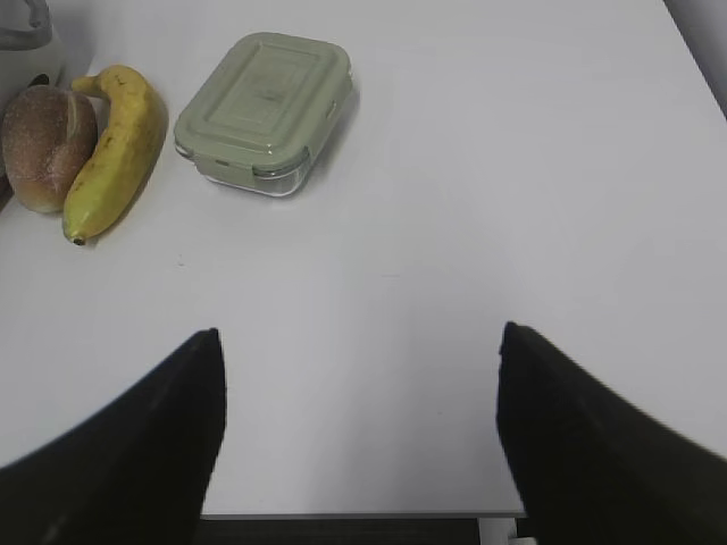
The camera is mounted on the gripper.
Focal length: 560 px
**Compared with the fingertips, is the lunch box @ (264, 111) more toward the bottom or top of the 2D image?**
top

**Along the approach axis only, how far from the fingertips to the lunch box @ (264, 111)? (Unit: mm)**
311 millimeters

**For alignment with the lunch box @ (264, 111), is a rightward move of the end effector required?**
no

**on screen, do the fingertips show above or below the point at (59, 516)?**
above

